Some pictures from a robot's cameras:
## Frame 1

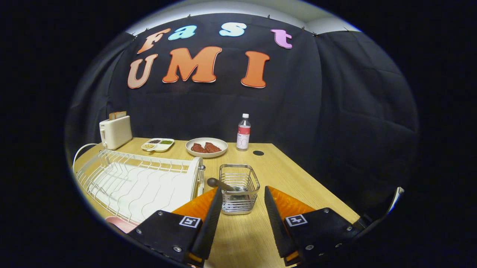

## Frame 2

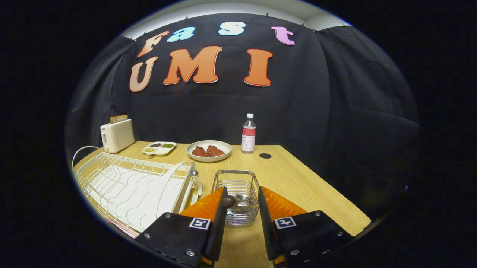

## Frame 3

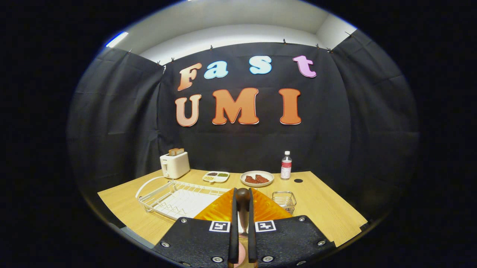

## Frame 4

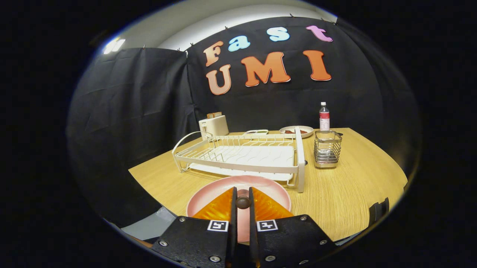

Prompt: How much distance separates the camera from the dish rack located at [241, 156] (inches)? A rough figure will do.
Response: In this image, the depth of the dish rack located at [241, 156] is roughly 18 inches.

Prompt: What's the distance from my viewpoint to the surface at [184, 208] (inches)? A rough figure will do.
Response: Along the camera's viewing axis, the surface at [184, 208] is 8 inches out.

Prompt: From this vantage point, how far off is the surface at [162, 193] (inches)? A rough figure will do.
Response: The surface at [162, 193] lies at roughly 10 inches from the camera.

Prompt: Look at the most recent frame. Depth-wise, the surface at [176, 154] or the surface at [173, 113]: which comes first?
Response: In the comparison between the surface at [176, 154] and the surface at [173, 113], the closer to the camera is the surface at [176, 154].

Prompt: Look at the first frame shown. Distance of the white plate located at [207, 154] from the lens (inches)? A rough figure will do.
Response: The camera's distance to the white plate located at [207, 154] comes out to 17 inches.

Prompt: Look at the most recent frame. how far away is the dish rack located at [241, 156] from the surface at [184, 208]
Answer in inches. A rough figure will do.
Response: The Euclidean distance from the surface at [184, 208] to the dish rack located at [241, 156] measures 12 inches.

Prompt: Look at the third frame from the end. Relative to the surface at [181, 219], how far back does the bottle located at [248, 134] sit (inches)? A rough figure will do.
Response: Relative to the camera, the bottle located at [248, 134] is deeper than the surface at [181, 219] by 17 inches.

